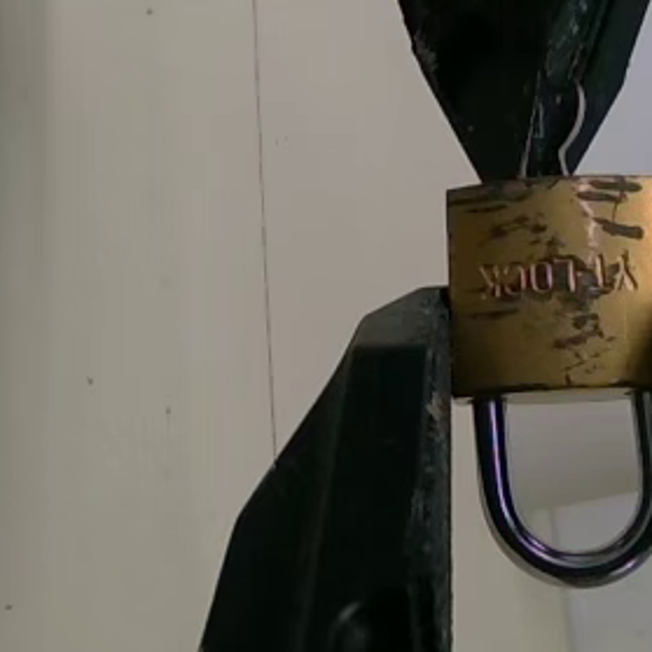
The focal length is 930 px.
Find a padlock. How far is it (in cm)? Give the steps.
Location: (557, 255)
Opposite edges: (556, 179), (568, 585)
Size in pixels = sqrt((568 - 556)^2 + (585 - 179)^2) = 406 px
Actual size: about 4.3 cm
Depth = focal length * actual size / size in pixels = 930 * 4.3 / 406 = 9.8 cm
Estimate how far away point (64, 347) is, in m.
0.242
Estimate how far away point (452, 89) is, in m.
0.117
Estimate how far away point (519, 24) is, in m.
0.112
